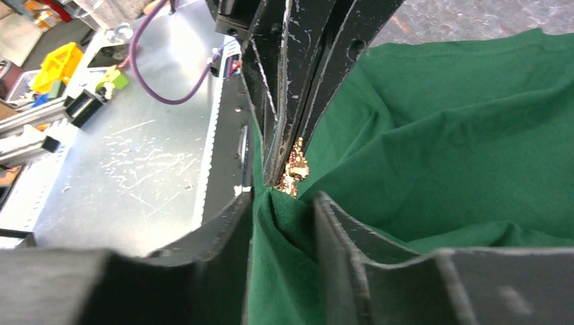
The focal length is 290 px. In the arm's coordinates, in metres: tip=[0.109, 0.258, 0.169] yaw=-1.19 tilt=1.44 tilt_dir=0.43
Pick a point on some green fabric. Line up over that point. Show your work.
Green fabric: pixel (441, 152)
Going straight down, the gripper lands at: (343, 262)
Gap right in the image: about 0.107 m
Gap up in the image: about 0.091 m
Image right, in the arm's axes = (cos(yaw), sin(yaw)) = (cos(-1.19), sin(-1.19)) = (0.372, -0.928)
Image up, in the arm's axes = (-sin(yaw), cos(yaw)) = (0.928, 0.372)
Move = gap right * image right + gap up * image up = 0.107 * (0.372, -0.928) + 0.091 * (0.928, 0.372) = (0.124, -0.065) m
New position = tip + move = (0.109, 0.258) + (0.124, -0.065) = (0.233, 0.193) m
Length of the move = sqrt(0.124^2 + (-0.065)^2) = 0.140 m
Lined up before the move (within 0.02 m)? 0.140 >= 0.02, so no
